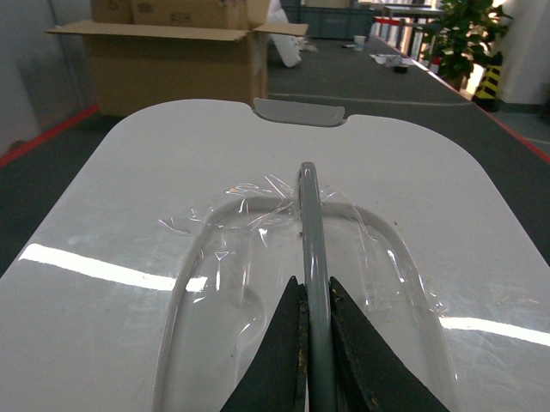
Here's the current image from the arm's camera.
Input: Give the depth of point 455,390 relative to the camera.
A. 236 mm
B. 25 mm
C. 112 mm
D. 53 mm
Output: C. 112 mm
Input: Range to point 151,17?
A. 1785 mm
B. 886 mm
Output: B. 886 mm
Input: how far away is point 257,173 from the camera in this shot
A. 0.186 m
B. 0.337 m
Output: A. 0.186 m
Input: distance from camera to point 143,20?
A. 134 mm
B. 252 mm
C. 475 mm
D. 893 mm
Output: D. 893 mm
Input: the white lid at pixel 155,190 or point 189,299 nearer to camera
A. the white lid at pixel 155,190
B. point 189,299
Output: B. point 189,299
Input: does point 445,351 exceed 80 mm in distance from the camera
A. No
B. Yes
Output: B. Yes
